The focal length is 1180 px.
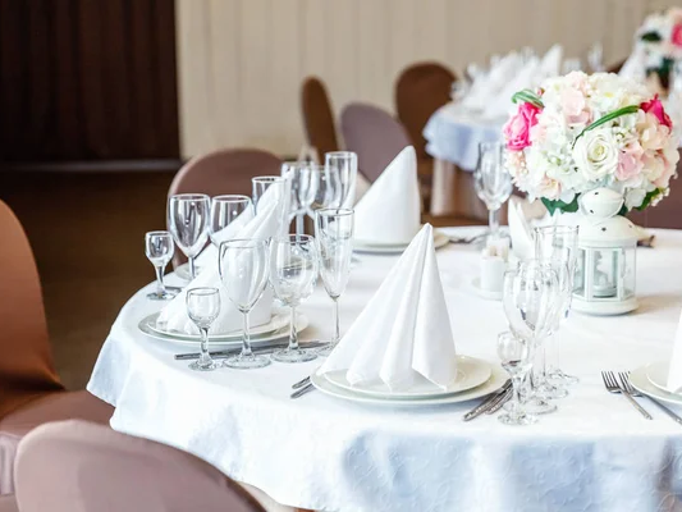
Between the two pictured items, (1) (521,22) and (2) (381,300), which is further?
(1) (521,22)

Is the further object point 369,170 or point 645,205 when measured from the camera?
point 369,170

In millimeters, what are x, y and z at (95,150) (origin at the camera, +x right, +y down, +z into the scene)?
(-2031, -873, 9810)

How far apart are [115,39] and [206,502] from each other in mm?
8809

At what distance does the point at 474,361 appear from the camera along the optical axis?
1.92 metres

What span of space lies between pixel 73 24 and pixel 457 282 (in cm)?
773

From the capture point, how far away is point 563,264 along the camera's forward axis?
1783mm

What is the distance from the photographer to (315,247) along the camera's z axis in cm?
199

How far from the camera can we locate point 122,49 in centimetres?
968

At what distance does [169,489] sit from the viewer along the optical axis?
1.28 m

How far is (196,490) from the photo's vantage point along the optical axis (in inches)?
49.4

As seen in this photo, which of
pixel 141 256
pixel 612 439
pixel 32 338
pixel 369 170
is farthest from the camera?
pixel 141 256

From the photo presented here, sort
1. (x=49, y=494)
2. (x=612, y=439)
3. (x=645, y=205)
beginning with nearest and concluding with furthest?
(x=49, y=494), (x=612, y=439), (x=645, y=205)

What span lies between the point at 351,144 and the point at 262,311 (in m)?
3.48

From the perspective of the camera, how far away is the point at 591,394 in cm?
182

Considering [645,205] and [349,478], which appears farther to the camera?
[645,205]

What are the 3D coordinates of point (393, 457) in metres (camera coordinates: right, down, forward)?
(0.08, 0.29, 1.70)

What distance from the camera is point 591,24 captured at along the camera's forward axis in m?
10.1

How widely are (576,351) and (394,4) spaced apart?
26.7ft

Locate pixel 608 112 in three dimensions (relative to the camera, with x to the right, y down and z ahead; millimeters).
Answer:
(503, -271, 2218)

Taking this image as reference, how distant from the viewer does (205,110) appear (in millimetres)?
9860

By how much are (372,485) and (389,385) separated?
149 mm

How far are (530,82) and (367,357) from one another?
156 inches
